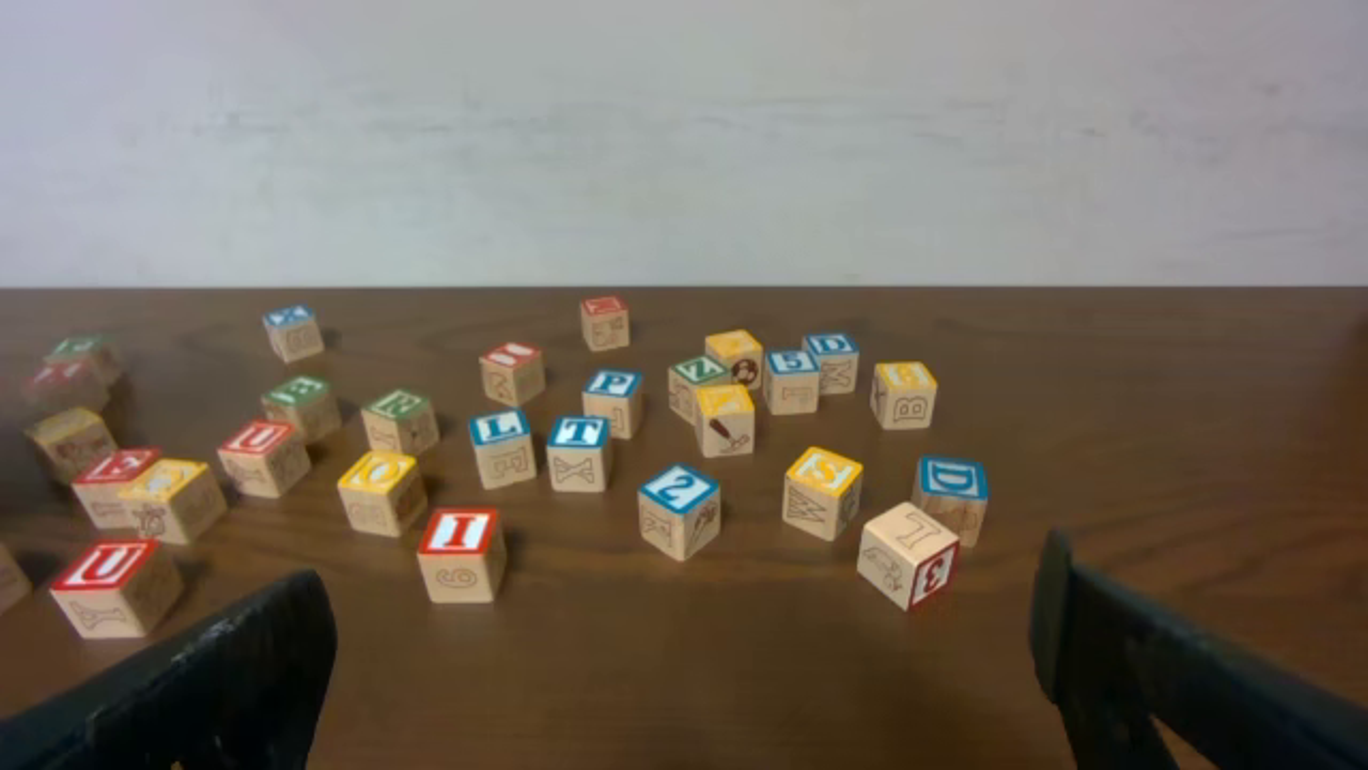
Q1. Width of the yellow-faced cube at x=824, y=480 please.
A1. 38 millimetres.

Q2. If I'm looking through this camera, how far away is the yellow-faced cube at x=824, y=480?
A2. 342 millimetres.

